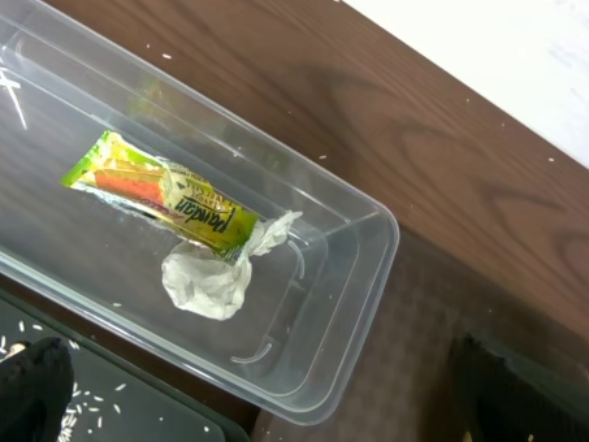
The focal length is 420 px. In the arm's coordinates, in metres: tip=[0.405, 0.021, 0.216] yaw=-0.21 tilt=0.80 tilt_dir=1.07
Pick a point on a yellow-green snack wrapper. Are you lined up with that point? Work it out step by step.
Yellow-green snack wrapper: at (157, 189)
Where the gripper would land, going straight down: (168, 346)
Error right in the image: about -0.015 m
Error up in the image: about 0.106 m
Image right, in the arm's axes = (cos(yaw), sin(yaw)) = (cos(-0.21), sin(-0.21)) = (0.978, -0.208)
Image up, in the arm's axes = (-sin(yaw), cos(yaw)) = (0.208, 0.978)
Move = error right * image right + error up * image up = -0.015 * (0.978, -0.208) + 0.106 * (0.208, 0.978) = (0.007, 0.107) m
Target = tip + move = (0.405, 0.021) + (0.007, 0.107) = (0.412, 0.128) m
Length of the move = sqrt(0.007^2 + 0.107^2) = 0.107 m
Lined up (within 0.02 m)? 0.107 >= 0.02, so no
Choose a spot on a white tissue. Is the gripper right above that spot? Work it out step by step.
White tissue: at (204, 281)
Where the gripper would land, going straight down: (168, 346)
Error right in the image: about 0.020 m
Error up in the image: about 0.042 m
Image right, in the arm's axes = (cos(yaw), sin(yaw)) = (cos(-0.21), sin(-0.21)) = (0.978, -0.208)
Image up, in the arm's axes = (-sin(yaw), cos(yaw)) = (0.208, 0.978)
Move = error right * image right + error up * image up = 0.020 * (0.978, -0.208) + 0.042 * (0.208, 0.978) = (0.028, 0.037) m
Target = tip + move = (0.405, 0.021) + (0.028, 0.037) = (0.433, 0.058) m
Length of the move = sqrt(0.028^2 + 0.037^2) = 0.046 m
Lined up (within 0.02 m)? 0.046 >= 0.02, so no
